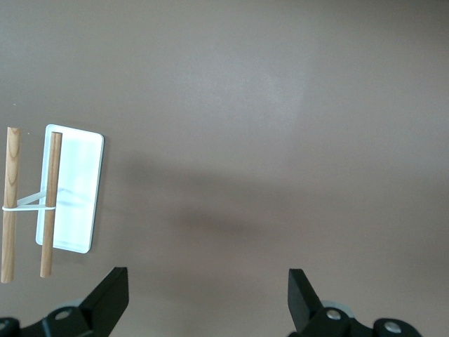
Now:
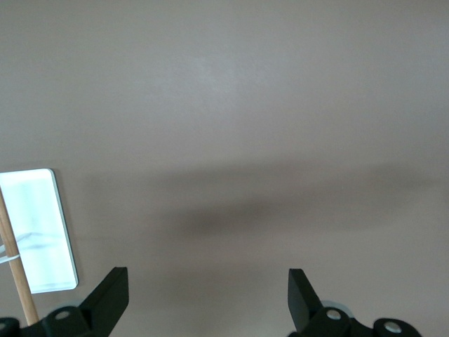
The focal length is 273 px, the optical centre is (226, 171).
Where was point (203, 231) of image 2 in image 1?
[223, 236]
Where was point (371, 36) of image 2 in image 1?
[436, 106]
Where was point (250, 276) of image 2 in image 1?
[252, 293]
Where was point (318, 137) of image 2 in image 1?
[358, 182]
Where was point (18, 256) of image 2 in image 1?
[54, 208]
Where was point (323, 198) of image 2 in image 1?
[344, 240]
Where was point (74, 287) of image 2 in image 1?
[85, 252]
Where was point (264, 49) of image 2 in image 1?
[335, 88]
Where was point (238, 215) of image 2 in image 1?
[261, 232]
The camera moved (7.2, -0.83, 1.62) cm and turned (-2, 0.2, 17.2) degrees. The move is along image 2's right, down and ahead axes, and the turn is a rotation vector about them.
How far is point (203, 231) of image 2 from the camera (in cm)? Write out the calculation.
Same point in image 1: (223, 236)
Lens distortion: small
Without the rotation = (223, 236) rotated by (2, -0.2, -17.2) degrees = (240, 224)
Disparity in x = 240 - 203 = 37 px
Pixels from centre = 240 - 226 = 14 px
Depth = (focal length × move right - pixels from centre × move ahead) / disparity = (273 × 7.2 - 14 × 1.62) / 37 = (1965.6 - 22.68) / 37 = 1942.92 / 37 = 52.5 cm
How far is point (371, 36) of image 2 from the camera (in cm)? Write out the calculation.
Same point in image 1: (436, 106)
Lens distortion: small
Without the rotation = (436, 106) rotated by (2, -0.2, -17.2) degrees = (407, 36)
Disparity in x = 407 - 371 = 36 px
Pixels from centre = 407 - 226 = 181 px
Depth = (focal length × move right - pixels from centre × move ahead) / disparity = (273 × 7.2 - 181 × 1.62) / 36 = (1965.6 - 293.22) / 36 = 1672.38 / 36 = 46.5 cm
